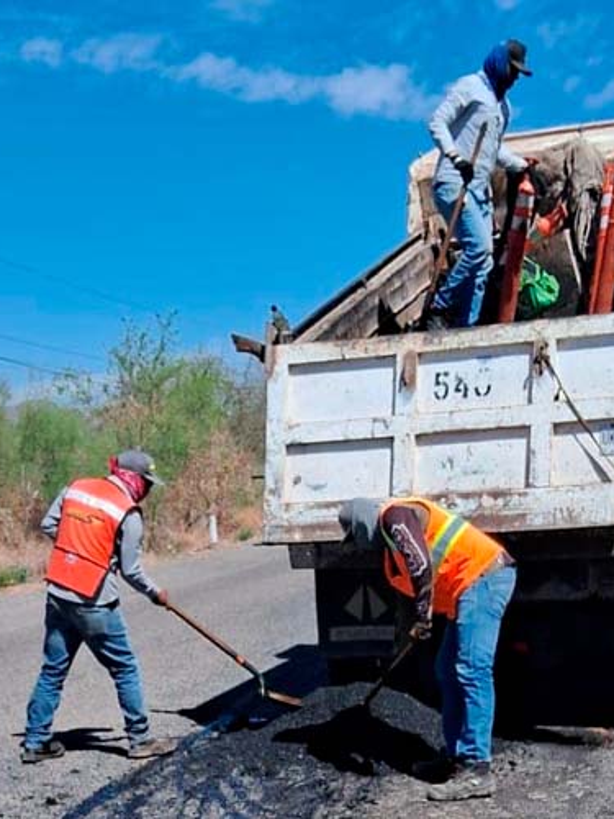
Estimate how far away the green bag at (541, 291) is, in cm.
769.9
